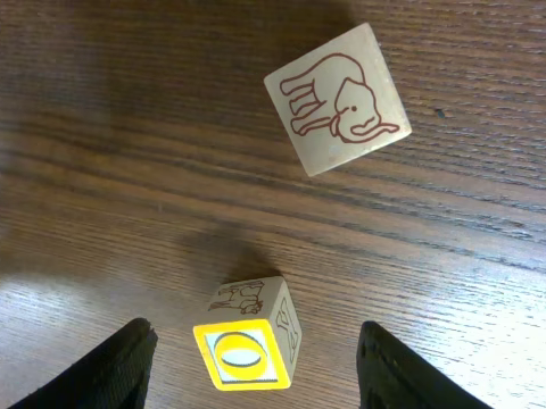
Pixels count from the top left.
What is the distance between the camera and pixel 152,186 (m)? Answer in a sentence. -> Pixel 152,186 sits about 0.152 metres away.
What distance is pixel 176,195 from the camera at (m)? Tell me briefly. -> 0.151 metres from the camera.
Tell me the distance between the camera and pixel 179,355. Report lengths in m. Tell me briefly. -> 0.177 metres, roughly.
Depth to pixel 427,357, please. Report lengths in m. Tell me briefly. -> Roughly 0.148 metres.
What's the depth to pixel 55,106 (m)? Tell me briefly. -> Around 0.151 metres.
